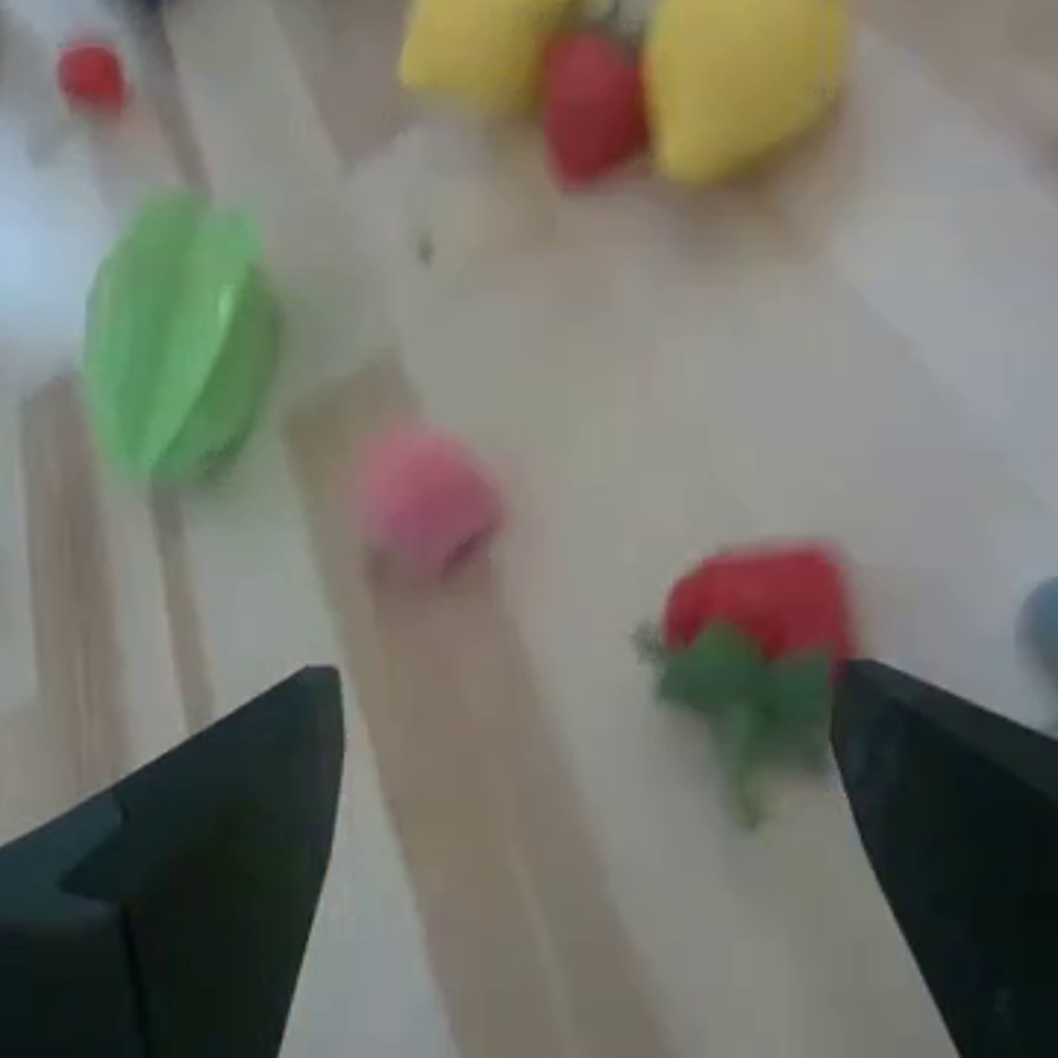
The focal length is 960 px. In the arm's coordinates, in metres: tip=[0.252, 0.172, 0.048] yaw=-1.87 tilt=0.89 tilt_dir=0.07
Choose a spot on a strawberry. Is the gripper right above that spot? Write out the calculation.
Strawberry: pixel (747, 645)
Where the gripper would land: (726, 801)
Gap right in the image ≈ 0.011 m
Gap up in the image ≈ 0.019 m
Image right, in the arm's axes = (cos(yaw), sin(yaw)) = (cos(-1.87), sin(-1.87)) = (-0.295, -0.956)
Image up, in the arm's axes = (-sin(yaw), cos(yaw)) = (0.956, -0.295)
Move = gap right × image right + gap up × image up = 0.011 × (-0.295, -0.956) + 0.019 × (0.956, -0.295) = (0.015, -0.016) m
New position = tip + move = (0.252, 0.172) + (0.015, -0.016) = (0.267, 0.156) m
Distance to move = √(0.015² + (-0.016)²) = 0.022 m
Lined up (within 0.02 m)? 0.022 ≥ 0.02, so no
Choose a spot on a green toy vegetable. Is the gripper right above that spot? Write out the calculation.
Green toy vegetable: pixel (180, 310)
Where the gripper would land: (726, 801)
Gap right in the image ≈ -0.119 m
Gap up in the image ≈ 0.125 m
Image right, in the arm's axes = (cos(yaw), sin(yaw)) = (cos(-1.87), sin(-1.87)) = (-0.295, -0.956)
Image up, in the arm's axes = (-sin(yaw), cos(yaw)) = (0.956, -0.295)
Move = gap right × image right + gap up × image up = -0.119 × (-0.295, -0.956) + 0.125 × (0.956, -0.295) = (0.155, 0.077) m
New position = tip + move = (0.252, 0.172) + (0.155, 0.077) = (0.407, 0.249) m
Distance to move = √(0.155² + 0.077²) = 0.173 m
Lined up (within 0.02 m)? 0.173 ≥ 0.02, so no
